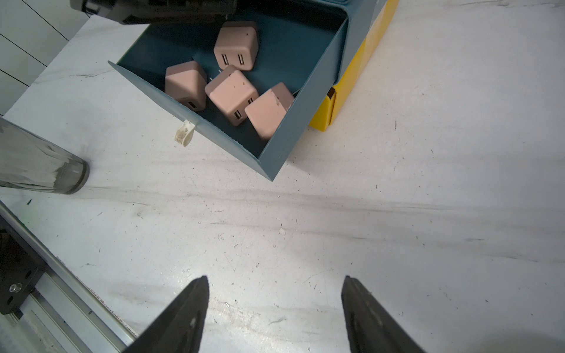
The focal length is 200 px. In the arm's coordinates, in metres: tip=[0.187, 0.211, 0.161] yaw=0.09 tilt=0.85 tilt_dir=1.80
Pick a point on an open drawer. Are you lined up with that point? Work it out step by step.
Open drawer: at (308, 103)
Going straight down, the gripper lands at: (296, 273)
Gap right in the image ≈ 0.022 m
Gap up in the image ≈ 0.131 m
Image right, in the arm's axes = (cos(yaw), sin(yaw)) = (cos(0.09), sin(0.09)) = (0.996, 0.090)
Image up, in the arm's axes = (-sin(yaw), cos(yaw)) = (-0.090, 0.996)
Move = gap right × image right + gap up × image up = 0.022 × (0.996, 0.090) + 0.131 × (-0.090, 0.996) = (0.010, 0.132) m
Goal = tip + move = (0.187, 0.211) + (0.010, 0.132) = (0.197, 0.343) m
Length of the move = √(0.010² + 0.132²) = 0.132 m
Lined up (within 0.02 m)? 0.132 ≥ 0.02, so no
